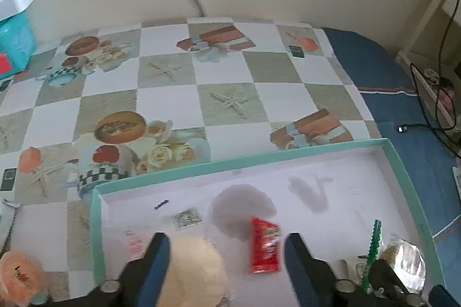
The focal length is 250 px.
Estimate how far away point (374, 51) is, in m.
0.381
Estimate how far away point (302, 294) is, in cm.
8.3
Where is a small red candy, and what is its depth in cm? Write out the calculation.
Pixel: (264, 251)
Edges: (265, 273), (266, 220)
Size in pixels = sqrt((266 - 265)^2 + (273 - 220)^2) = 53 px
Physical size ≈ 4.1 cm
Depth = focal length * physical size / size in pixels = 250 * 4.1 / 53 = 19.3 cm
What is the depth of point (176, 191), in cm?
19.8
